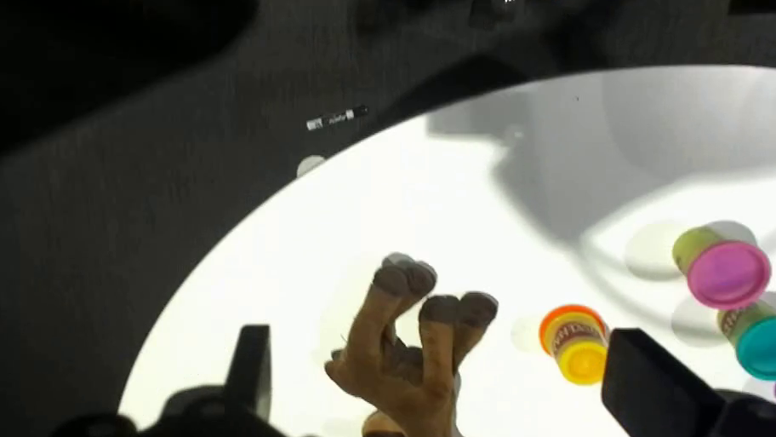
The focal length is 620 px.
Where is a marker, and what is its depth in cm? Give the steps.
Pixel: (337, 117)
Endpoints: (305, 126), (368, 110)
Span in the image = sqrt((368 - 305)**2 + (126 - 110)**2) = 65 px
True span ~ 13.0 cm
Distance = focal length * true span / span in the image = 620 * 13.0 / 65 = 124.0 cm
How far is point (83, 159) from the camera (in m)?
1.366
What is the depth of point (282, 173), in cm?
130.4
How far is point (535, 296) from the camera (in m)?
0.513
